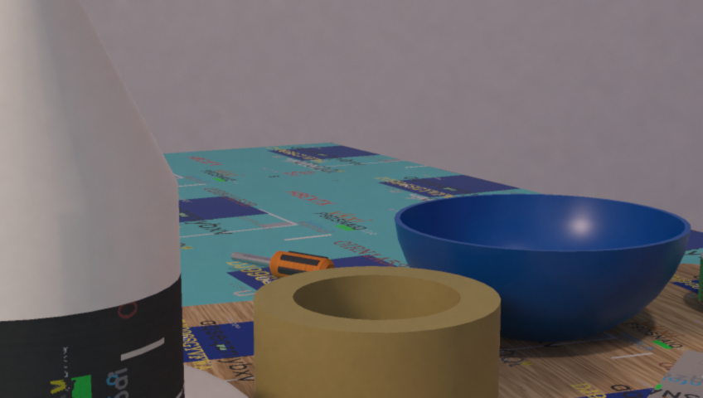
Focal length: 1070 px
Distance from camera: which is greater, the bowl at pixel (550,278) or the screwdriver at pixel (286,262)?
=> the screwdriver
Is the gap between the camera and the point at (336,347) smaller than 0.8 metres?
=> yep
Give the 3D distance separating the bowl at pixel (550,278) and the screwdriver at pixel (286,262). Give it in m.
=> ~0.221 metres
Based on this photo, what's the distance between the point at (84,251) and the point at (102,208)? Give it in m.
=> ~0.009 metres
Which is at less depth: the point at (407,193) or the point at (4,128)?
=> the point at (4,128)
From where the camera stands, is the point at (11,111) or the point at (438,26) closer?
=> the point at (11,111)
Let me know the depth of the point at (84,251). Give it in m.
=> ~0.203 metres
Check whether the distance from the camera to the point at (102,208) is below 0.15 metres.
=> nope
